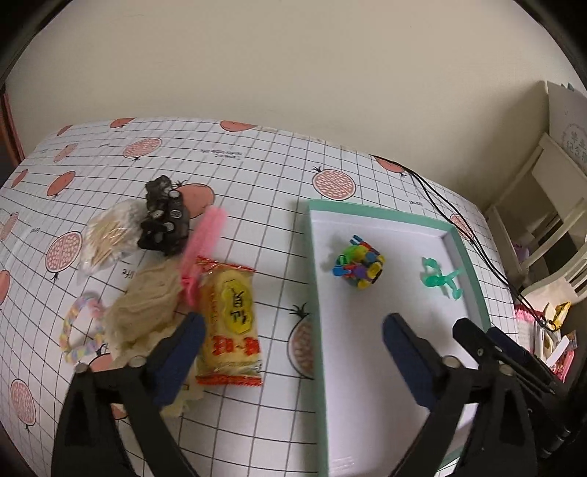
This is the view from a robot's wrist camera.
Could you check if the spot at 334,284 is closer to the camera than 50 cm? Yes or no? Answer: Yes
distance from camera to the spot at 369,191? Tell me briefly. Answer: Around 31.4 cm.
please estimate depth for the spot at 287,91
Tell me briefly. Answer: Close to 34.1 cm.
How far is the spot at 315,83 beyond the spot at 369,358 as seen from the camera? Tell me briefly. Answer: The spot at 315,83 is 14.3 cm farther back.
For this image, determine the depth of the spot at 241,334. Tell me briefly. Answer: Around 15.3 cm.
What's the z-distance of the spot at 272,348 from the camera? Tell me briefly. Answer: About 17.5 cm.
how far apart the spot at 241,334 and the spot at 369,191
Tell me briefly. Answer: Best guess: 26.7 cm.
